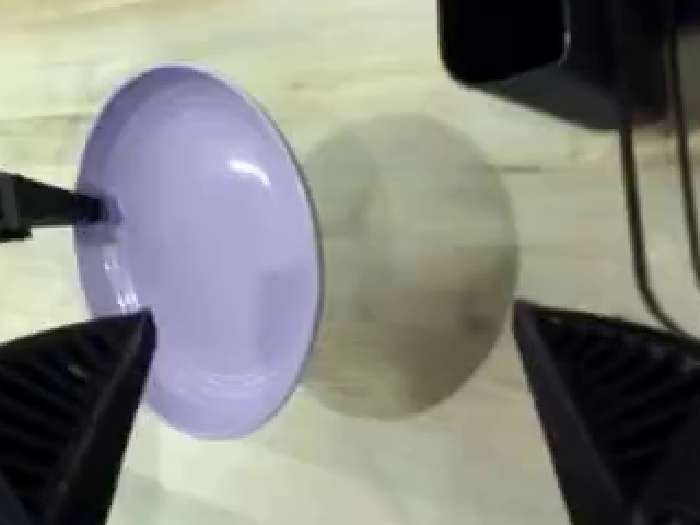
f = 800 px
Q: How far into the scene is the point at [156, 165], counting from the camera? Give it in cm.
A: Approx. 39.8 cm
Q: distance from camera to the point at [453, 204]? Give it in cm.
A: Approx. 44.6 cm
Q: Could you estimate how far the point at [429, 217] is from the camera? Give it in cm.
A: Approx. 45.4 cm
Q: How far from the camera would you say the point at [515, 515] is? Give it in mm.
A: Approx. 404 mm
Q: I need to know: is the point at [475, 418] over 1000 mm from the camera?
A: No
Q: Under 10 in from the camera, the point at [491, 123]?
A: No
